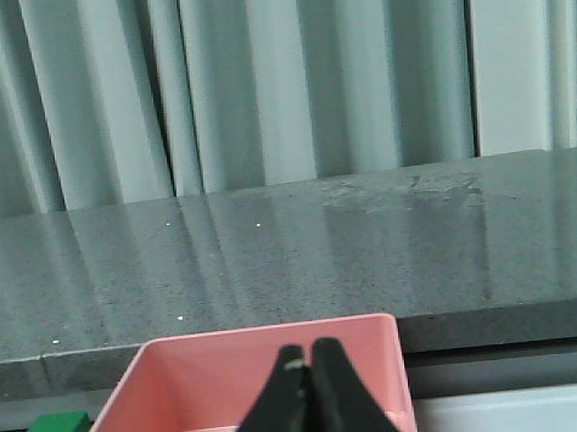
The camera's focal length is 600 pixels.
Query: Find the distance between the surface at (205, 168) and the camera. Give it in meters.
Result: 1.201 meters
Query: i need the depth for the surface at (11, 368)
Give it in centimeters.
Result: 59.9 centimeters
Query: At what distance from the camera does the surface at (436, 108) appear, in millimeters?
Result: 1168 millimeters
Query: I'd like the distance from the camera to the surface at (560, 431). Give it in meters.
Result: 0.514 meters
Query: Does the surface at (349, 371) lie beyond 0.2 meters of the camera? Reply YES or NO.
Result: NO
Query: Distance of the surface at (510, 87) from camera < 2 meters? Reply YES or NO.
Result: YES
